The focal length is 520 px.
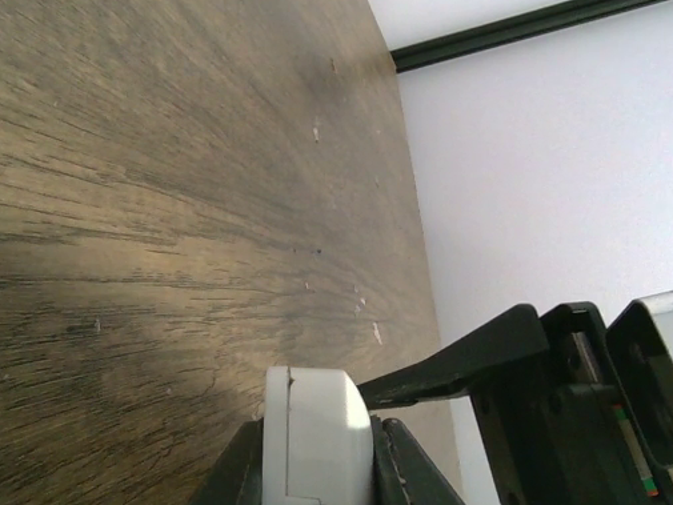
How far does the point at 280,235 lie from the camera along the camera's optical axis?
223 mm

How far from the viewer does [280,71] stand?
0.865 ft

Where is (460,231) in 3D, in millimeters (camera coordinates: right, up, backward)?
(191, 33, -817)

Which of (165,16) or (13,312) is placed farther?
(165,16)

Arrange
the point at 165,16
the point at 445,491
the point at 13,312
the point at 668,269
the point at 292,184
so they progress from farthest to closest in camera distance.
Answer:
the point at 668,269
the point at 292,184
the point at 165,16
the point at 13,312
the point at 445,491

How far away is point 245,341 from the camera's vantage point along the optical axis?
0.174 meters

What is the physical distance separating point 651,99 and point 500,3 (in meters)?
0.258

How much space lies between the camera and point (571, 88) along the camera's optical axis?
0.800 m

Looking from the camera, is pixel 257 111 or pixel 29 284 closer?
pixel 29 284

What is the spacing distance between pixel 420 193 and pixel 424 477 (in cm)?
78.9

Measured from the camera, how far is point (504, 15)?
79.9cm

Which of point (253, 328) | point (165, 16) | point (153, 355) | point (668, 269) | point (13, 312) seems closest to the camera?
point (13, 312)

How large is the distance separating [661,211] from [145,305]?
80.2cm

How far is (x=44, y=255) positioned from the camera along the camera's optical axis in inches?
3.88

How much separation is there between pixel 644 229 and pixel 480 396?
0.649 metres

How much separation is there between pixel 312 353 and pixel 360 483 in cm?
16.5

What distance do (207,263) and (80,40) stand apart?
0.069 meters

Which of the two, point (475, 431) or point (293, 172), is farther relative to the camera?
point (475, 431)

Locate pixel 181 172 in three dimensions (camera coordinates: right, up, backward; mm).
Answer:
(-46, 24, -154)

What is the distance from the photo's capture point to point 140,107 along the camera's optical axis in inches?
5.47

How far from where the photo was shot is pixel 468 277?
0.804 m

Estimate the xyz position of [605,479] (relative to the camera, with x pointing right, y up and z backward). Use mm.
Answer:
(85, -72, -166)

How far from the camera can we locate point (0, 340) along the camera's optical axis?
0.086 metres
